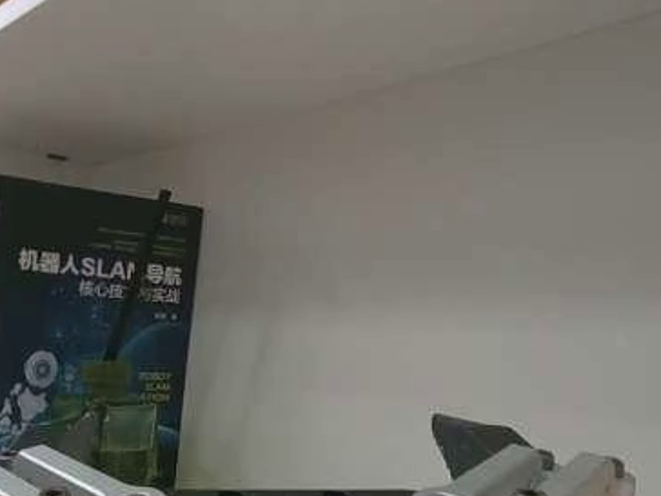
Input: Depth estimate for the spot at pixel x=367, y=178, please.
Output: 53.0 centimetres.
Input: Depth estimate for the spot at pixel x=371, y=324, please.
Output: 51.4 centimetres.
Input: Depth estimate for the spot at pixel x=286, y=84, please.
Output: 52.5 centimetres.
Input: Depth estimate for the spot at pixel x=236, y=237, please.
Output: 61.3 centimetres.
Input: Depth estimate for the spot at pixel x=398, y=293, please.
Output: 50.2 centimetres.
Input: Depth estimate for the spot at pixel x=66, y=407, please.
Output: 53.6 centimetres.
